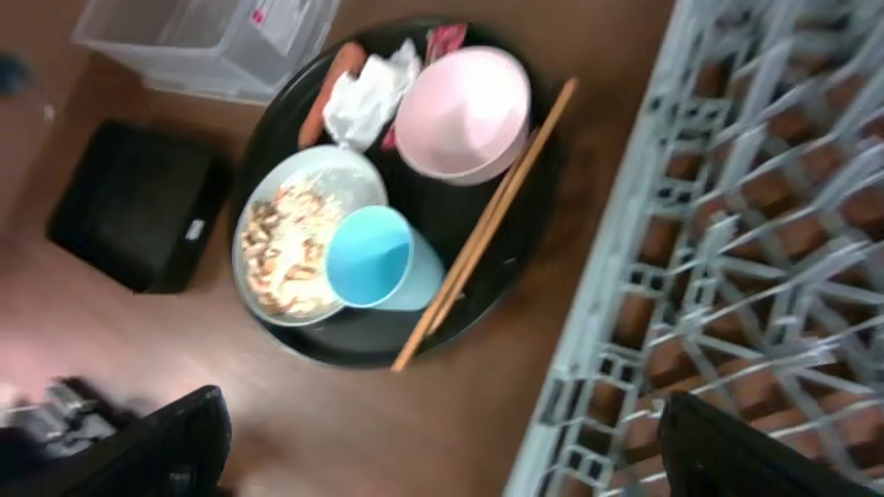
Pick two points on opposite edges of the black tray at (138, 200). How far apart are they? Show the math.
Physical span: about 21.4 cm
Edges: (106, 275), (177, 133)
Apparent span = sqrt((177 - 106)^2 + (275 - 133)^2) = 159 px
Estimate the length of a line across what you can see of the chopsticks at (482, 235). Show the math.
Physical span: about 27.9 cm
Edges: (404, 367), (576, 78)
Apparent span = sqrt((576 - 404)^2 + (367 - 78)^2) = 336 px
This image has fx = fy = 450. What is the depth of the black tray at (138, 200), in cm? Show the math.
Distance = focal length * physical span / apparent span = 450 * 21.4 / 159 = 60.6 cm
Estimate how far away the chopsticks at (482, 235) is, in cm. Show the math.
Distance = focal length * physical span / apparent span = 450 * 27.9 / 336 = 37.4 cm
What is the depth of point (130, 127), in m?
0.648
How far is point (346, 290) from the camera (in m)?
0.339
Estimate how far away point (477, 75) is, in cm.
40.5
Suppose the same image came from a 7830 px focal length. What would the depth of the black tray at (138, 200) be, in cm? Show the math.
Distance = focal length * physical span / apparent span = 7830 * 21.4 / 159 = 1053.8 cm
